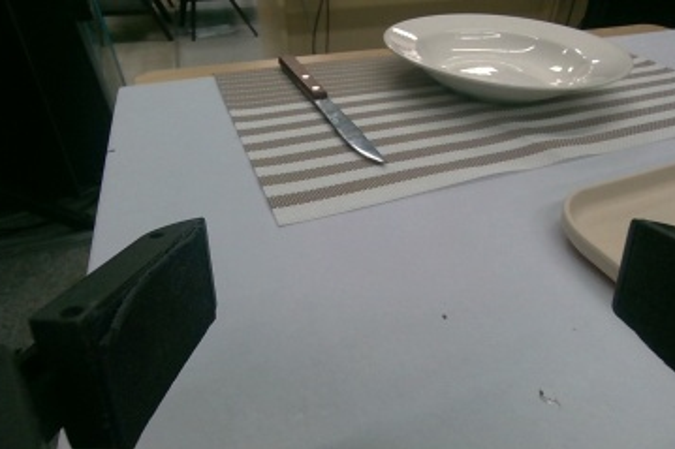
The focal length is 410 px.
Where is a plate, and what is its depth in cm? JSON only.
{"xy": [506, 53], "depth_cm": 41.3}
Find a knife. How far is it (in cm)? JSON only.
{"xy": [331, 106], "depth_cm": 31.8}
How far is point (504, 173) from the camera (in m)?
0.258
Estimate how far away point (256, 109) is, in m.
0.320
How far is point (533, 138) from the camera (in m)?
0.295
